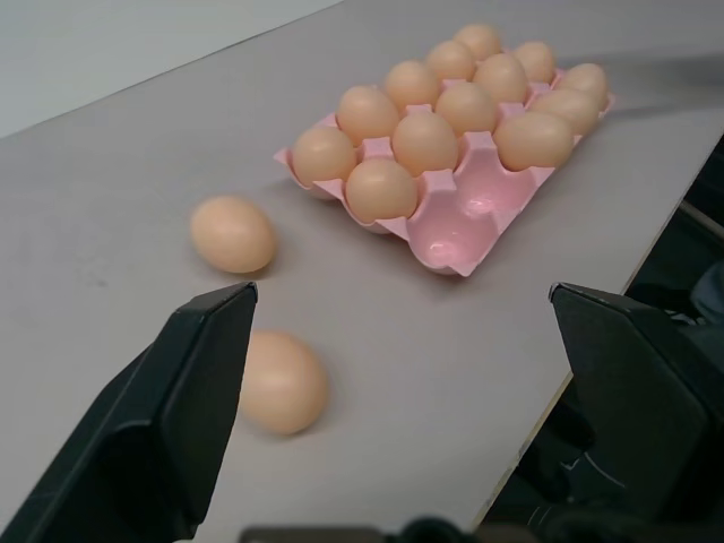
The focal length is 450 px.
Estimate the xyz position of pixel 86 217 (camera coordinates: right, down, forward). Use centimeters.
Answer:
(-16.6, -3.4, 26.5)

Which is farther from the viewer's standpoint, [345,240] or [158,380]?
[345,240]

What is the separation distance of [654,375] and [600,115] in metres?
0.309

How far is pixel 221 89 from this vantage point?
353 mm

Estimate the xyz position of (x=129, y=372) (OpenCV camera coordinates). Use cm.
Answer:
(-3.4, 1.5, 6.5)

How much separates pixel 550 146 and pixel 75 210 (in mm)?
287

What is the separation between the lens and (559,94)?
29.3 centimetres

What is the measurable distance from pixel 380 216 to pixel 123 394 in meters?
0.188

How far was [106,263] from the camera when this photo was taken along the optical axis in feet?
0.807

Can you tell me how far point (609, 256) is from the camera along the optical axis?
10.64 inches

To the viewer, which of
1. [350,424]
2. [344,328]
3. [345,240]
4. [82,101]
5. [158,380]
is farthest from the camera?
[82,101]

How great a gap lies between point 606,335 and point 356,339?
153 millimetres

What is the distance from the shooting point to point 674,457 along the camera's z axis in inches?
2.54

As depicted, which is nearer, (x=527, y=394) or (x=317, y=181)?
(x=527, y=394)

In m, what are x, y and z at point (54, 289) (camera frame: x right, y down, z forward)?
(-0.163, 0.008, 0.234)

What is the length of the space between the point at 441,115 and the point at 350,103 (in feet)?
0.192

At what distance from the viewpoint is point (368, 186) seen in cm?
23.5

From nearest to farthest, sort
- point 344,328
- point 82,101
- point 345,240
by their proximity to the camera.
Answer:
point 344,328 < point 345,240 < point 82,101

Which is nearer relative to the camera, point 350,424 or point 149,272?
point 350,424

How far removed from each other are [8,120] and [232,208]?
0.217m

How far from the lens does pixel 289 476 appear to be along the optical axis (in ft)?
0.607

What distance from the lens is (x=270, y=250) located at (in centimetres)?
23.8

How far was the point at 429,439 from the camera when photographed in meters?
0.198
